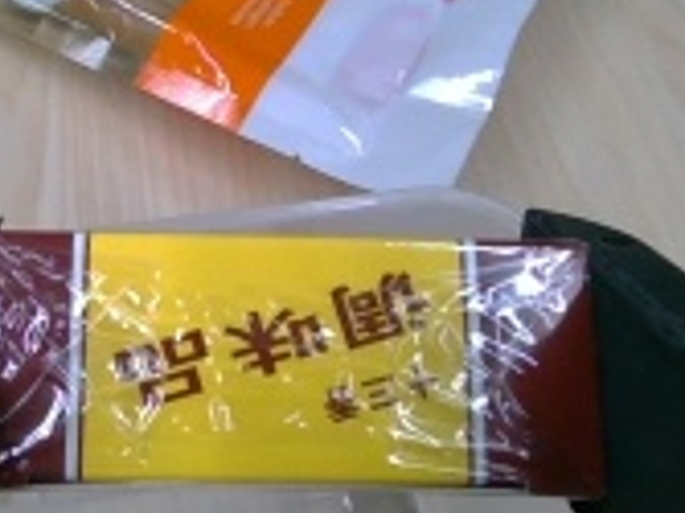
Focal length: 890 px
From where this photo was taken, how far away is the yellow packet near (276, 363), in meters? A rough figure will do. 0.08 m
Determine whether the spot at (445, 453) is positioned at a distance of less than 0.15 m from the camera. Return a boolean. true
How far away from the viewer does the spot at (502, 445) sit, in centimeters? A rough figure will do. 9 cm
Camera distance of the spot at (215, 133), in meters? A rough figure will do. 0.29 m
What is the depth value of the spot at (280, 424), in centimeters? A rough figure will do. 8 cm
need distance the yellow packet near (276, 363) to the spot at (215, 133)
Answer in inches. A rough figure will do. 8 in
